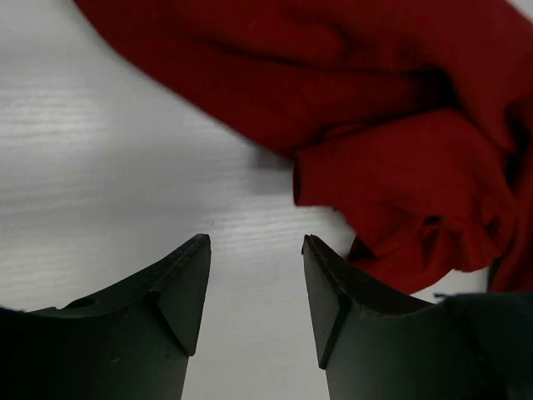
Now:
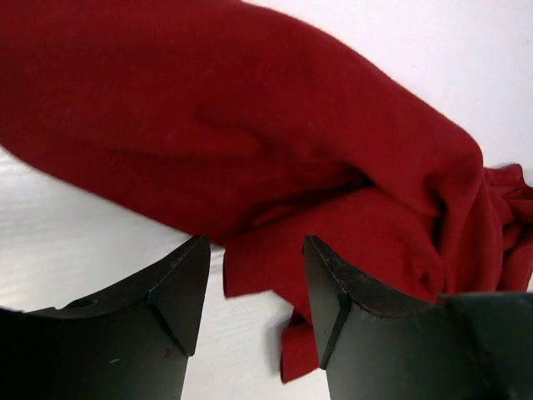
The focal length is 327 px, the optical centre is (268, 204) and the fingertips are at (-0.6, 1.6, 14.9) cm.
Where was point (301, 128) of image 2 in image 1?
[389, 24]
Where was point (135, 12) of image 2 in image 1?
out of view
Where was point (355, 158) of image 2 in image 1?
[441, 66]
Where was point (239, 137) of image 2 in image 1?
[322, 33]
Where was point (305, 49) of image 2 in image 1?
out of view
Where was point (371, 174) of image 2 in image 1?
[454, 87]
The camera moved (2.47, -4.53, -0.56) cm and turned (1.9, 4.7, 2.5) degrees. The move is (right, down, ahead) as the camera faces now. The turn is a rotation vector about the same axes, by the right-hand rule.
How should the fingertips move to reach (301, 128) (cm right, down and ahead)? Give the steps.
Match in image 1: (389, 24)
Lens distortion: small
Without the rotation = (389, 24) rotated by (-1.9, -4.7, -2.5) degrees = (350, 38)
Shift in y = 38 − 128 = -90 px
Pixels from centre = 38 − 204 = -166 px
Depth = (focal length × move down − pixels from centre × move ahead) ÷ shift = (327 × (-4.53) − (-166) × (-0.56)) ÷ (-90) = (-1481.31 − 92.96) ÷ (-90) = -1574.27 ÷ (-90) = 17.5 cm
Right of the camera = (x − centre x) × depth ÷ focal length = (301 − 268) × 17.5 ÷ 327 = 1.8 cm
Down from the camera = (y − centre y) × depth ÷ focal length = (128 − 204) × 17.5 ÷ 327 = -4.1 cm
Offset = (right, down, depth) − fingertips = (1.8, -4.1, 17.5) − (-0.6, 1.6, 14.9) = (2.4, -5.7, 2.6) cm
Would closing now pinch that exact spot? no
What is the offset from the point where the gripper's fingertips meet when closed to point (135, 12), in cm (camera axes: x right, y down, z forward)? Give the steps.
Match in image 1: out of view, so can't triangulate
Depth ≈ 14.1 cm
Right of the camera = (x − centre x) × depth ÷ focal length = (135 − 268) × 14.1 ÷ 327 = -5.7 cm
Down from the camera = (y − centre y) × depth ÷ focal length = (12 − 204) × 14.1 ÷ 327 = -8.3 cm
Offset = (right, down, depth) − fingertips = (-5.7, -8.3, 14.1) − (-0.6, 1.6, 14.9) = (-5.1, -9.9, -0.8) cm
Would closing now pinch that exact spot? no
